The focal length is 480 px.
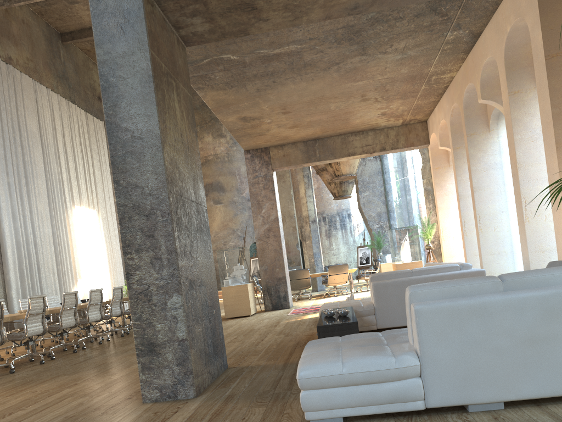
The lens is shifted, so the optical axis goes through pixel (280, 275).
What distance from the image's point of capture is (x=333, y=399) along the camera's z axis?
270 centimetres

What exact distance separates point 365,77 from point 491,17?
2073 millimetres

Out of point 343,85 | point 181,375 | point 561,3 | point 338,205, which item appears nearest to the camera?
point 181,375

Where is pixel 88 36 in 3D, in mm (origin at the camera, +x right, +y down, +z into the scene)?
(-7706, -9593, 19321)

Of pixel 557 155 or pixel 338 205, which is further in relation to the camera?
pixel 338 205

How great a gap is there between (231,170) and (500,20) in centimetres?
2011

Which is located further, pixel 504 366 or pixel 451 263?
pixel 451 263

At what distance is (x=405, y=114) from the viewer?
401 inches

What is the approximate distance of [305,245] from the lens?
987 inches

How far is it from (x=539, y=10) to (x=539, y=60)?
495mm

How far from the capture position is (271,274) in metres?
11.5

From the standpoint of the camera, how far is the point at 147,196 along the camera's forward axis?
3794 millimetres

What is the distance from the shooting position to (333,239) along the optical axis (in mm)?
24596

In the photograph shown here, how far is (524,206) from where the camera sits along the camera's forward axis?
6163 mm

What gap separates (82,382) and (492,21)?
22.2ft

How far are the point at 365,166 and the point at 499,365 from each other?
15.6 m

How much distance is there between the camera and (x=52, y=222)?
16928mm

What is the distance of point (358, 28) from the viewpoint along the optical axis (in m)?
6.18

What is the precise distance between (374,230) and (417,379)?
15.2 meters

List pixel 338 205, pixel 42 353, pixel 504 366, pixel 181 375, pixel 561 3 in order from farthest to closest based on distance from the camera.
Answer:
1. pixel 338 205
2. pixel 42 353
3. pixel 561 3
4. pixel 181 375
5. pixel 504 366

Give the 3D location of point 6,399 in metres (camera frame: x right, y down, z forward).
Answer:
(-2.70, 1.21, 4.74)

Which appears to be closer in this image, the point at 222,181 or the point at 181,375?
the point at 181,375

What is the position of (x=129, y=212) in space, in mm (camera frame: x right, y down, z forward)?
(-1200, -501, 3815)
